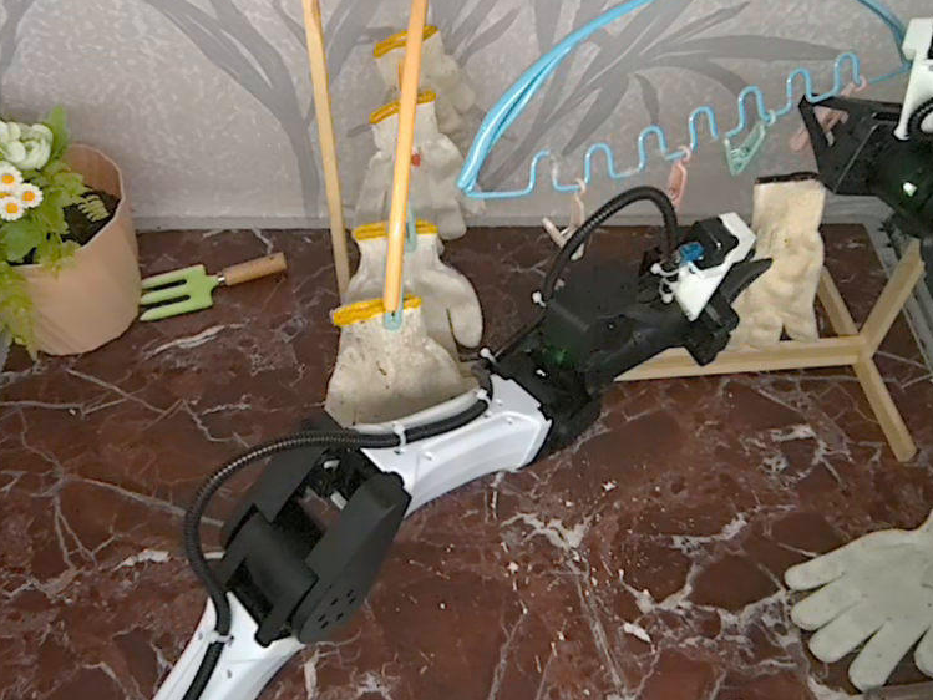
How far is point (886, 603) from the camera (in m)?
0.90
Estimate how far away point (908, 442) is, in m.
0.99
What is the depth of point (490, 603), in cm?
90.7
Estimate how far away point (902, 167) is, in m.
0.69
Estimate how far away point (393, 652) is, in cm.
87.5
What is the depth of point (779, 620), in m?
0.89
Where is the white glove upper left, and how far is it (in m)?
(441, 77), 0.958 m
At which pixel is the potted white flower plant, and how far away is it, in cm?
(34, 226), 88.7 cm
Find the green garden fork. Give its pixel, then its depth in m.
(191, 289), 1.162 m
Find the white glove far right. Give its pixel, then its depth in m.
(873, 595), 0.907 m
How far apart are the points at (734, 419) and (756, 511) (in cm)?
11.4
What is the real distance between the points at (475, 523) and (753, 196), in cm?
42.7
